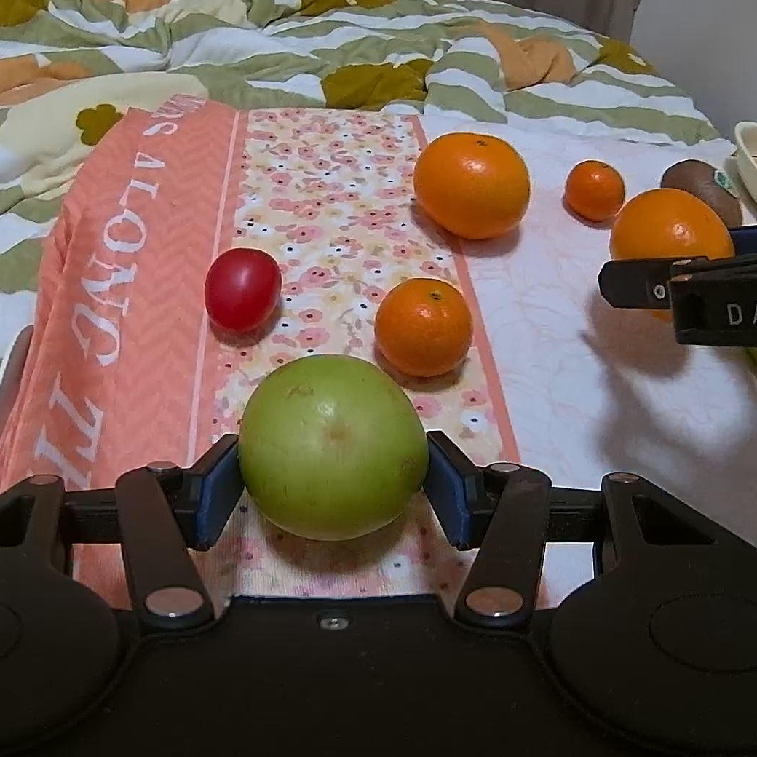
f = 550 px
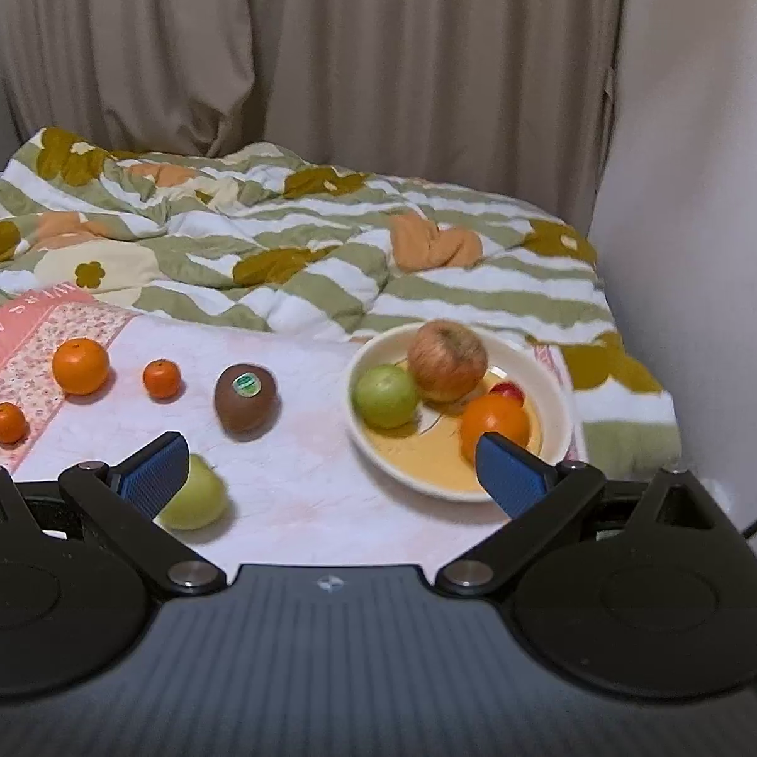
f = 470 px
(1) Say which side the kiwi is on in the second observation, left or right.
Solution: left
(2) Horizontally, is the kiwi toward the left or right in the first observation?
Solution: right
